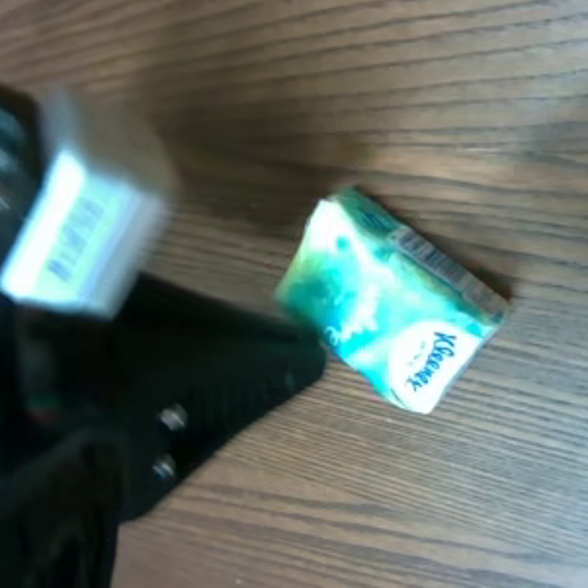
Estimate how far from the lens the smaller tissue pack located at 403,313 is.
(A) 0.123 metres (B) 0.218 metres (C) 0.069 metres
(B) 0.218 metres
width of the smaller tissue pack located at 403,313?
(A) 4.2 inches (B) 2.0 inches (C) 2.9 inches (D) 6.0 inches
(C) 2.9 inches
